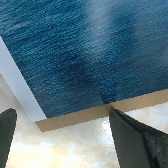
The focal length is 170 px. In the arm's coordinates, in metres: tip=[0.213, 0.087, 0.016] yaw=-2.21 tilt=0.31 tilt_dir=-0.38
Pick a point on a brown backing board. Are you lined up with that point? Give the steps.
Brown backing board: pixel (126, 104)
Going straight down, the gripper lands at: (62, 109)
Error right in the picture: about 0.057 m
Error up in the picture: about 0.007 m
Picture right, in the arm's axes = (cos(yaw), sin(yaw)) = (cos(-2.21), sin(-2.21)) = (-0.597, -0.803)
Picture up, in the arm's axes = (-sin(yaw), cos(yaw)) = (0.803, -0.597)
Move = error right * picture right + error up * picture up = 0.057 * (-0.597, -0.803) + 0.007 * (0.803, -0.597) = (-0.028, -0.050) m
New position = tip + move = (0.213, 0.087) + (-0.028, -0.050) = (0.185, 0.037) m
Length of the move = sqrt((-0.028)^2 + (-0.050)^2) = 0.057 m
Lined up (within 0.02 m)? 0.057 >= 0.02, so no
